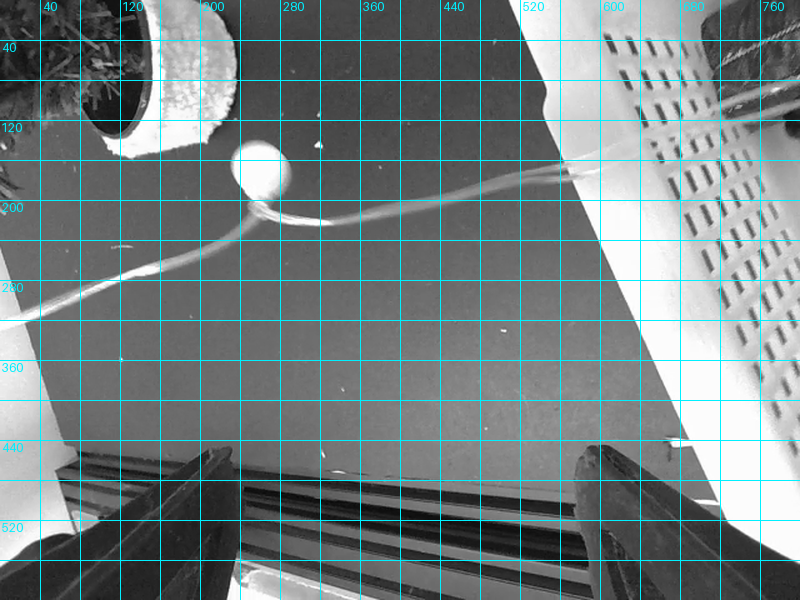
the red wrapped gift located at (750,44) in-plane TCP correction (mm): right by 97, then up by 77
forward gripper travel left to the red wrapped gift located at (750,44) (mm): 86
